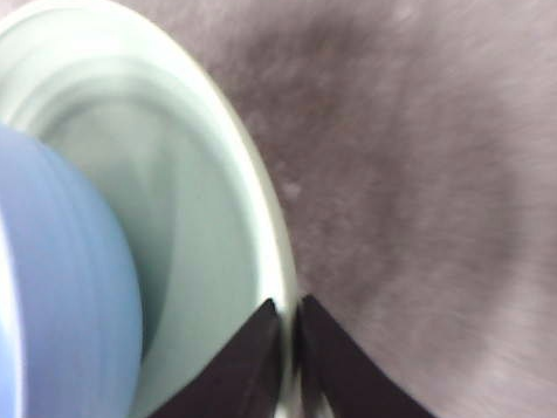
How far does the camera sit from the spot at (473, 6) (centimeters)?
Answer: About 20.0 centimeters
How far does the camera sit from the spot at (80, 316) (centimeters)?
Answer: About 12.4 centimeters
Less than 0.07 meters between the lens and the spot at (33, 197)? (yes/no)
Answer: No
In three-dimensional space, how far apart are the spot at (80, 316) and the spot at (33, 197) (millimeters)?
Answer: About 30 millimeters
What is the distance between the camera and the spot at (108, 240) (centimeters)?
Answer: About 14.3 centimeters
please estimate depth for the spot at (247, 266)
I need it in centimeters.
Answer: About 13.9 centimeters
